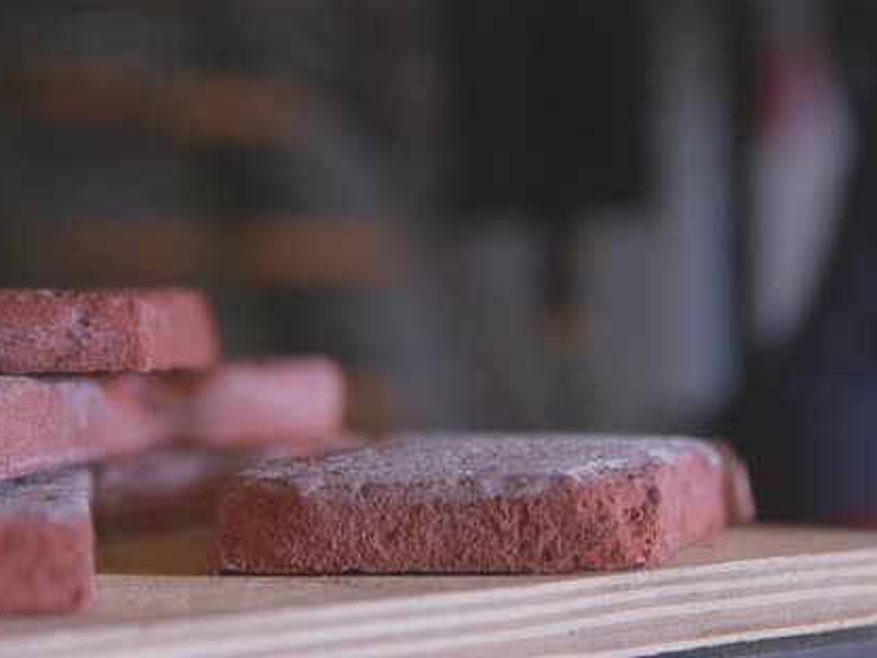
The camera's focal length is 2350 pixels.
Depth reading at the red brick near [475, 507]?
570 mm.
